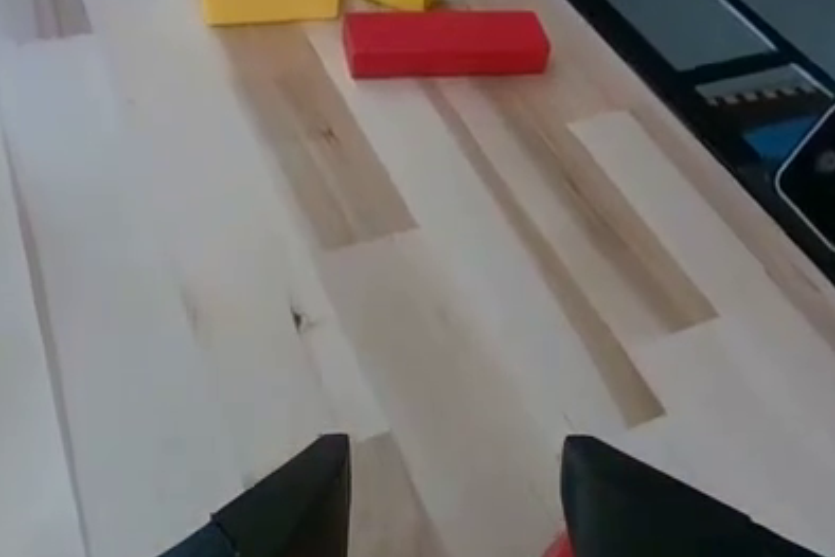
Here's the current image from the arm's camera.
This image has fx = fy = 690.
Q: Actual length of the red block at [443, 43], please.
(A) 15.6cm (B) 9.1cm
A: B
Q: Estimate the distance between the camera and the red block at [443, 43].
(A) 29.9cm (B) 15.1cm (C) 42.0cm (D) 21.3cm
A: A
